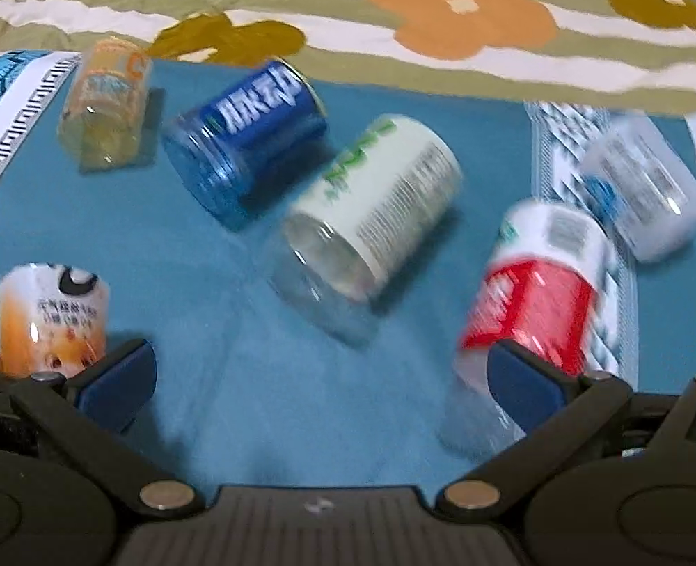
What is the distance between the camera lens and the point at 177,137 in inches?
10.71

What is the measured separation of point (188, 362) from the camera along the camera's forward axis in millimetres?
275

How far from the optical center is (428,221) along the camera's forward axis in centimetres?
27.1

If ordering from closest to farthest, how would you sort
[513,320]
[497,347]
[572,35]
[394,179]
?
[497,347] → [513,320] → [394,179] → [572,35]

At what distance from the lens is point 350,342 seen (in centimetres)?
27.9

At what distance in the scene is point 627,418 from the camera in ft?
0.27

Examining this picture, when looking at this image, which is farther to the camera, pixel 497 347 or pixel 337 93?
pixel 337 93

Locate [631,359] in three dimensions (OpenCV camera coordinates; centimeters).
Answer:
(16.4, 4.8, 26.7)

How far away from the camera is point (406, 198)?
253 millimetres

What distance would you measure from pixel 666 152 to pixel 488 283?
0.470 ft

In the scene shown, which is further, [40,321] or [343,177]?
[343,177]

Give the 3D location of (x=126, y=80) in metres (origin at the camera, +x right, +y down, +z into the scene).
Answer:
(-0.150, -0.135, 0.309)

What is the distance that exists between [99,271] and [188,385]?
0.10 meters

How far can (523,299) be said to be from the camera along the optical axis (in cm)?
22.5

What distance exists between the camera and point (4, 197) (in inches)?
12.87

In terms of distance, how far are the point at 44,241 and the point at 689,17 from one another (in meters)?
0.97

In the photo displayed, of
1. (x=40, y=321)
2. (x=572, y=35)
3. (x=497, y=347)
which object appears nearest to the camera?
(x=497, y=347)

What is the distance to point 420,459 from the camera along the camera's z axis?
0.822 feet

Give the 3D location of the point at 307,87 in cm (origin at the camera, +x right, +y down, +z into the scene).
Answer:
(-2.3, -11.3, 28.6)

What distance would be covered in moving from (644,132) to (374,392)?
0.717 ft

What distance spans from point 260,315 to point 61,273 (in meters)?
0.12

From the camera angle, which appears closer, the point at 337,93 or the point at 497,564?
the point at 497,564

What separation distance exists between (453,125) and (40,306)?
0.931 ft
